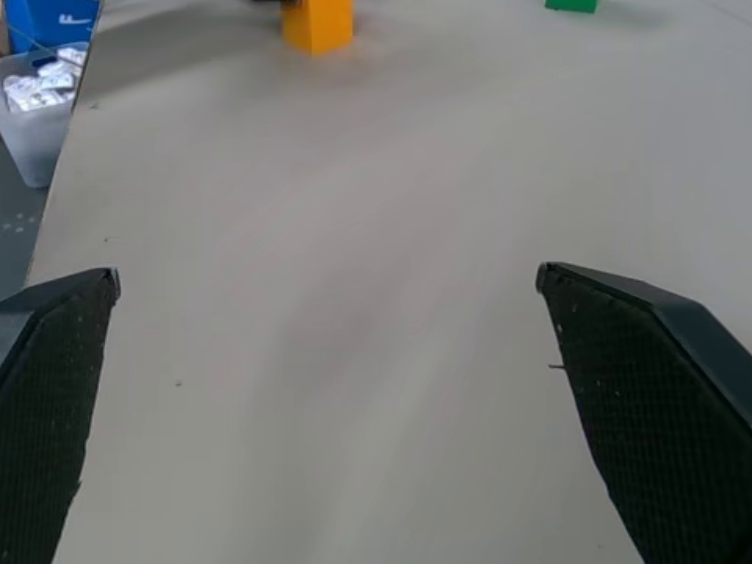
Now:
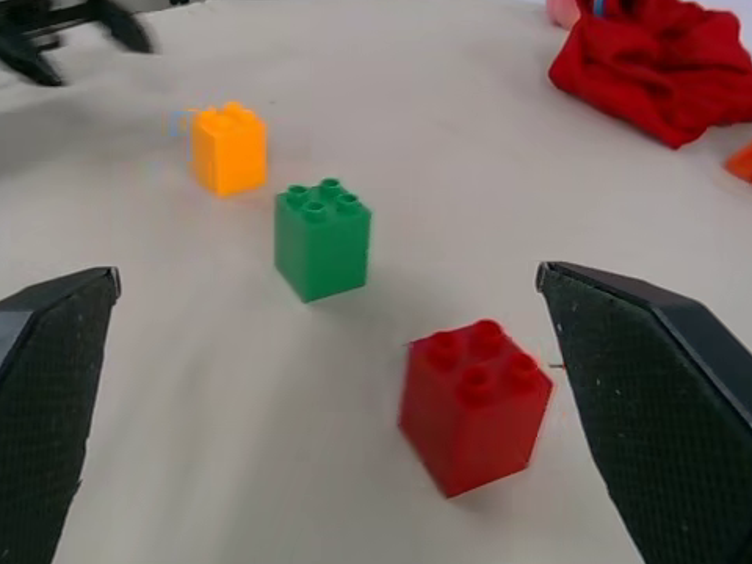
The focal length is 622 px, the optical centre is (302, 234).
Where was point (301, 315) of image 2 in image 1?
hidden
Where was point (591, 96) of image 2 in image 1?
out of view
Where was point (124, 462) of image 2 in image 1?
[365, 411]
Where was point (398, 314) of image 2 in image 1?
[721, 305]
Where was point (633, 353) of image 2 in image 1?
on the gripper
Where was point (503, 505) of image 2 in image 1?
out of view
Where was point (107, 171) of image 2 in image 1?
[376, 71]
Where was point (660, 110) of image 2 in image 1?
out of view
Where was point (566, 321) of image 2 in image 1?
on the gripper
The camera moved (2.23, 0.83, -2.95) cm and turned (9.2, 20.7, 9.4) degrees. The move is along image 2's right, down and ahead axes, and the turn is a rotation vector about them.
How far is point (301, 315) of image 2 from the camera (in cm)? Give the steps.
In image 1: hidden, so can't triangulate
Depth by eye ≈ 25.7 cm
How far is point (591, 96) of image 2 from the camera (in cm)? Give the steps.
In image 1: out of view, so can't triangulate
Depth by eye ≈ 47.1 cm
